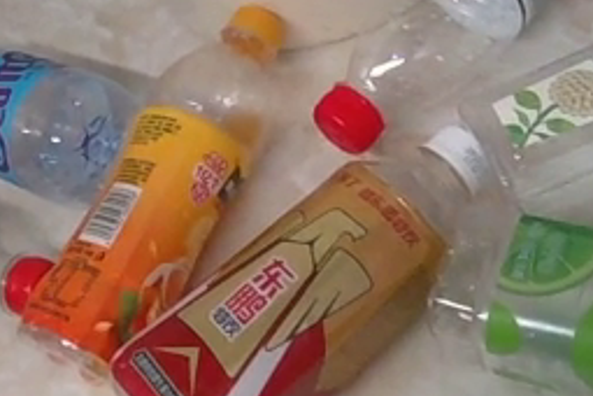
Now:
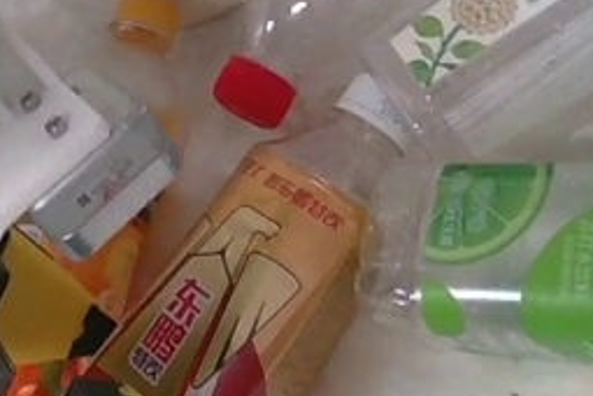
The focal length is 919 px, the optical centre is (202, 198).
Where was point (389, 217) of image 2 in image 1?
[465, 246]
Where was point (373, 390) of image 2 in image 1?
[406, 394]
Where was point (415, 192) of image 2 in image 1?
[493, 230]
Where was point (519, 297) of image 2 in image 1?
[573, 332]
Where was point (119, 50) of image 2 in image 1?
[226, 53]
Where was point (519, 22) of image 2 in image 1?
out of view
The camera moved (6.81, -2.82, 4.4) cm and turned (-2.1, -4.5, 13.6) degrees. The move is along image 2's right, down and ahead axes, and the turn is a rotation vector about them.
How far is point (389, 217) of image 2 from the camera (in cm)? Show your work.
Same point in image 1: (465, 246)
Lens distortion: small
Corrected for the turn = (465, 246) rotated by (2.1, 4.5, -13.6) degrees = (544, 140)
Shift in x = 544 - 389 = 155 px
Pixels from centre = 544 - 202 = 342 px
Depth = (focal length * move right - pixels from centre * move ahead) / shift = (919 * 6.81 - 342 * 4.4) / 155 = (6258.39 - 1504.8) / 155 = 4753.59 / 155 = 30.7 cm
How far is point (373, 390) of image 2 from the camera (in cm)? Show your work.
Same point in image 1: (406, 394)
Lens distortion: small
Corrected for the turn = (406, 394) rotated by (2.1, 4.5, -13.6) degrees = (519, 301)
Shift in x = 519 - 373 = 146 px
Pixels from centre = 519 - 202 = 317 px
Depth = (focal length * move right - pixels from centre * move ahead) / shift = (919 * 6.81 - 317 * 4.4) / 146 = (6258.39 - 1394.8) / 146 = 4863.59 / 146 = 33.3 cm
